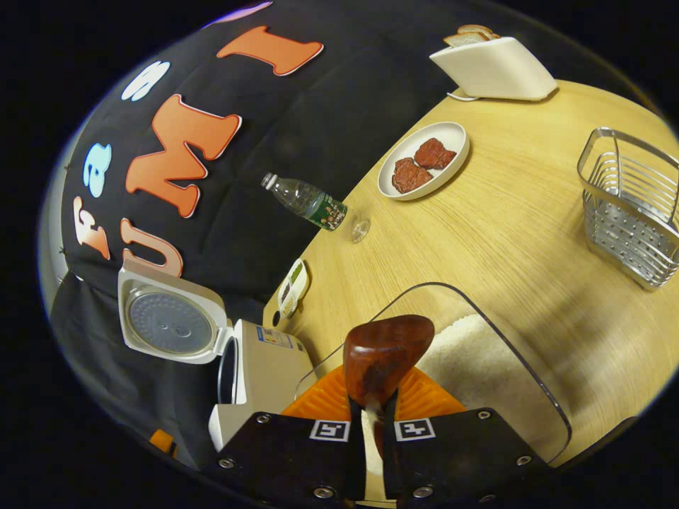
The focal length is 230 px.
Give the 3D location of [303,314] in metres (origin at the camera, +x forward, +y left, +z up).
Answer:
(0.496, 0.084, -0.155)

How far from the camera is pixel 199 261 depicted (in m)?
0.635

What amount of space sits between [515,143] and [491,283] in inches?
9.04

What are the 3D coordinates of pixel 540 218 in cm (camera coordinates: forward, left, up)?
(15.4, -19.4, 4.3)

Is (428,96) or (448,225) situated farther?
(428,96)

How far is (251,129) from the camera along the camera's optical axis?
44.8 cm

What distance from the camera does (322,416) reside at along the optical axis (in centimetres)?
7.3

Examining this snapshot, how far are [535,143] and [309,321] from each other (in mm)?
535

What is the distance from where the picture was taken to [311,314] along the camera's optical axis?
466 millimetres

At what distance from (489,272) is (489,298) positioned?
1.22 inches

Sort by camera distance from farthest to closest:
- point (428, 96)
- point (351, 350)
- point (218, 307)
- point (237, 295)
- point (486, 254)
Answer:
point (237, 295)
point (428, 96)
point (218, 307)
point (486, 254)
point (351, 350)

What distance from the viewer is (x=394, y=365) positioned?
2.89 inches

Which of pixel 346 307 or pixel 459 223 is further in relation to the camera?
pixel 346 307

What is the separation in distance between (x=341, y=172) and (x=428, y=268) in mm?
418

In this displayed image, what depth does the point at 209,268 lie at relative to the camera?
2.160ft

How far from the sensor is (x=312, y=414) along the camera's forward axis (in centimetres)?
7.4

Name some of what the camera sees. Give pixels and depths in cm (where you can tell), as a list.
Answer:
- plate (405, 149): 40.3 cm
- spoon (379, 357): 7.3 cm
- bottle (308, 201): 35.5 cm
- wire holder (637, 205)
- bench (524, 233): 16.6 cm
- toaster (492, 63)

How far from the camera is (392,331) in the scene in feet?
0.256
